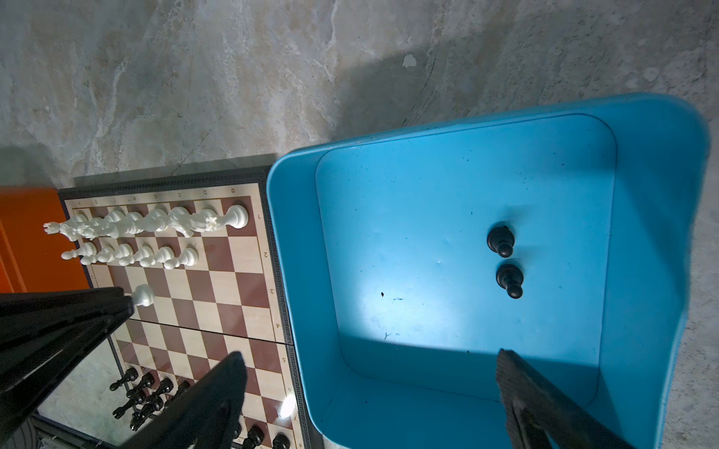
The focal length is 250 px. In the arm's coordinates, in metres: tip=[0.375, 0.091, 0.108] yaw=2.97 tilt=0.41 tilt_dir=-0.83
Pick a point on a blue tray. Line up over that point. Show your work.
Blue tray: at (388, 206)
Spot straight below the gripper: (410, 264)
Gap right in the picture ≈ -0.017 m
Gap up in the picture ≈ 0.039 m
Picture right, in the arm's axes = (cos(yaw), sin(yaw)) = (cos(2.97), sin(2.97)) = (-0.985, 0.171)
Picture up, in the arm's axes = (-sin(yaw), cos(yaw)) = (-0.171, -0.985)
Move = gap right × picture right + gap up × picture up = -0.017 × (-0.985, 0.171) + 0.039 × (-0.171, -0.985) = (0.010, -0.041) m
Goal = tip + move = (0.375, 0.091) + (0.010, -0.041) = (0.385, 0.050) m
Length of the move = √(0.010² + (-0.041)²) = 0.042 m
Lined up to begin with (within 0.02 m)? 0.042 ≥ 0.02, so no
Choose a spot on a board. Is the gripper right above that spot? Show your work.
Board: at (218, 311)
Spot straight below the gripper: (410, 264)
Gap right in the picture ≈ -0.182 m
Gap up in the picture ≈ -0.063 m
Picture right, in the arm's axes = (cos(yaw), sin(yaw)) = (cos(2.97), sin(2.97)) = (-0.985, 0.171)
Picture up, in the arm's axes = (-sin(yaw), cos(yaw)) = (-0.171, -0.985)
Move = gap right × picture right + gap up × picture up = -0.182 × (-0.985, 0.171) + (-0.063) × (-0.171, -0.985) = (0.190, 0.031) m
Goal = tip + move = (0.375, 0.091) + (0.190, 0.031) = (0.565, 0.122) m
Length of the move = √(0.190² + 0.031²) = 0.193 m
Lined up (within 0.02 m)? 0.193 ≥ 0.02, so no
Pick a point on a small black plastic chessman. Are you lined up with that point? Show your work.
Small black plastic chessman: at (146, 382)
Spot straight below the gripper: (410, 264)
Gap right in the picture ≈ -0.314 m
Gap up in the picture ≈ -0.176 m
Picture right, in the arm's axes = (cos(yaw), sin(yaw)) = (cos(2.97), sin(2.97)) = (-0.985, 0.171)
Picture up, in the arm's axes = (-sin(yaw), cos(yaw)) = (-0.171, -0.985)
Move = gap right × picture right + gap up × picture up = -0.314 × (-0.985, 0.171) + (-0.176) × (-0.171, -0.985) = (0.339, 0.120) m
Goal = tip + move = (0.375, 0.091) + (0.339, 0.120) = (0.714, 0.211) m
Length of the move = √(0.339² + 0.120²) = 0.360 m
Lined up (within 0.02 m)? 0.360 ≥ 0.02, so no
